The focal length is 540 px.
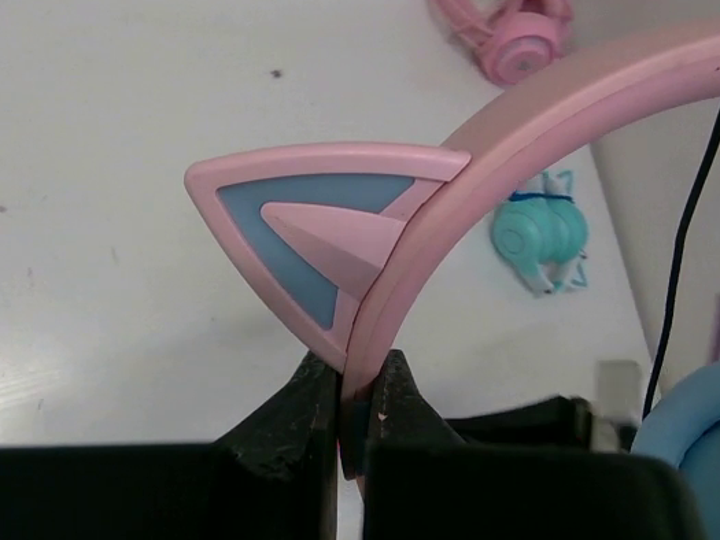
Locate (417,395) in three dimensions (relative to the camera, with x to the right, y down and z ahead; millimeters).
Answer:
(11, 24, 102)

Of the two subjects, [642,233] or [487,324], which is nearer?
[487,324]

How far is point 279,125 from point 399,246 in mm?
507

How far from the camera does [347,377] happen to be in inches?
4.50

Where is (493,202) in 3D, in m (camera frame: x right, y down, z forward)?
(0.026, -0.013, 0.104)

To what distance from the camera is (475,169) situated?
100 mm

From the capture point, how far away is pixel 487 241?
27.72 inches

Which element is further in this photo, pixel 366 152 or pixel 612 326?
pixel 612 326

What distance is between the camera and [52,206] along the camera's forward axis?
45.7 cm

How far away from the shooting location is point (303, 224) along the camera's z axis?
10.7cm

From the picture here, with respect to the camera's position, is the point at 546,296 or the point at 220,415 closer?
the point at 220,415

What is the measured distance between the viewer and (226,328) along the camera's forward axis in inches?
19.98

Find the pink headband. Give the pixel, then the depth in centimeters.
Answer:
(576,97), 9.5 centimeters

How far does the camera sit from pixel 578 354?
748 millimetres

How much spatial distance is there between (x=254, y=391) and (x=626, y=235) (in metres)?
0.65

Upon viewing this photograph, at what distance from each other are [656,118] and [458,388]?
1.681 ft

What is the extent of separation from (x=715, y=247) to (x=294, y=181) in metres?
0.82

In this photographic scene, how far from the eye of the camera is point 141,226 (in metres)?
0.49
